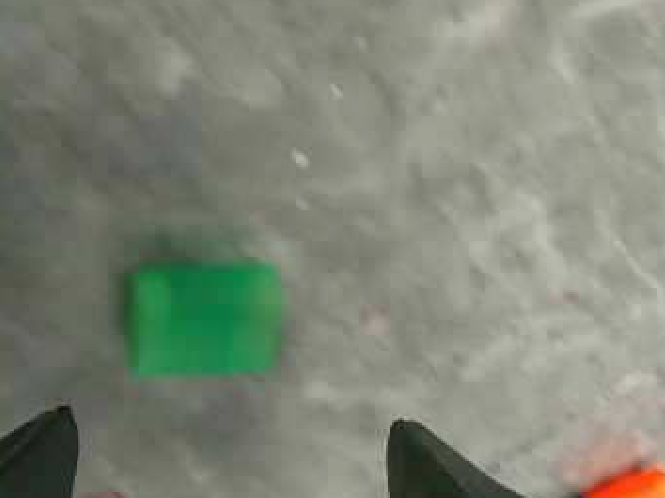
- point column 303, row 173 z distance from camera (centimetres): 16.8
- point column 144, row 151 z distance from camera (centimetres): 15.0
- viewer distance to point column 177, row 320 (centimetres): 15.9
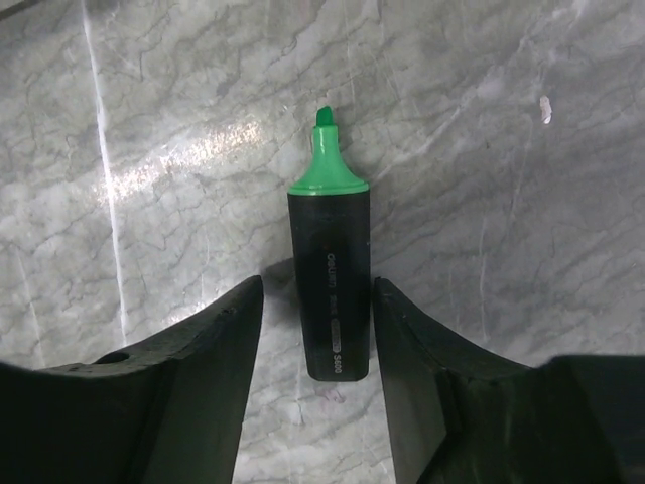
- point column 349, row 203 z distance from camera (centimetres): 12.8
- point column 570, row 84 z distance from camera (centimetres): 12.7
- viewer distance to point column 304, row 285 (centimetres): 13.9
